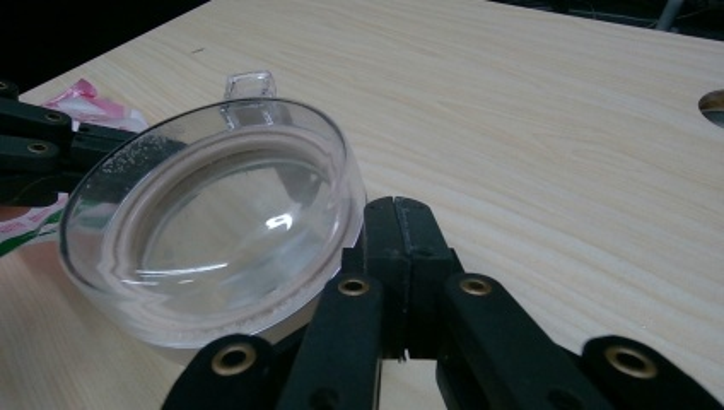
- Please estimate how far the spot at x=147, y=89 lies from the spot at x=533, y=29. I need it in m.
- 0.360 metres.
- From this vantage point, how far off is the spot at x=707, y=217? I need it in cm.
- 18.6 centimetres.
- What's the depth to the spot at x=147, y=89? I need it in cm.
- 35.3 centimetres.
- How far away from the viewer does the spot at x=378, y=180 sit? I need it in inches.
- 9.2 inches.
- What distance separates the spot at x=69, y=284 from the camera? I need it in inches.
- 8.5 inches.
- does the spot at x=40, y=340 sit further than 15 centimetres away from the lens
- Yes.
